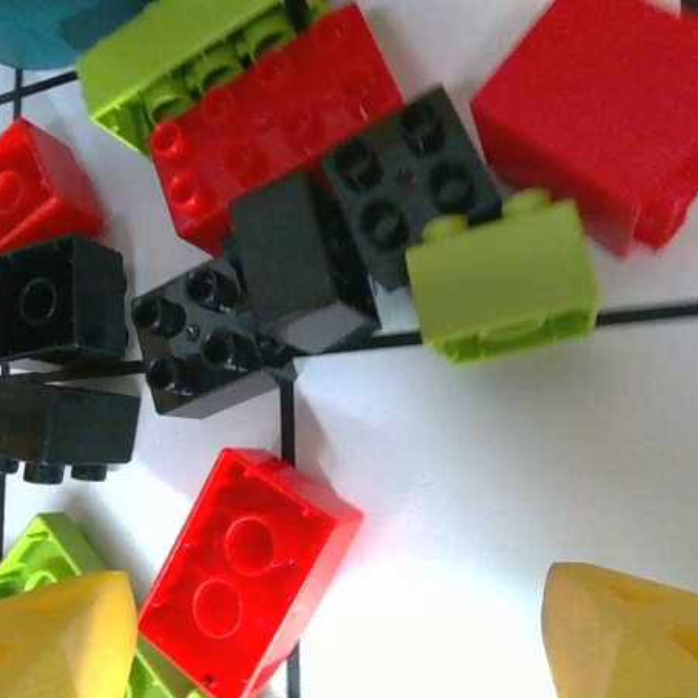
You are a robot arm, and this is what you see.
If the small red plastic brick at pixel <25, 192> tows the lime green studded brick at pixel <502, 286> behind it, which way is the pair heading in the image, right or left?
left
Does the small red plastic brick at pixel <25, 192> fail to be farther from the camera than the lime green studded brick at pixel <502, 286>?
no
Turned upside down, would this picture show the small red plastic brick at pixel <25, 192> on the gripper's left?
no
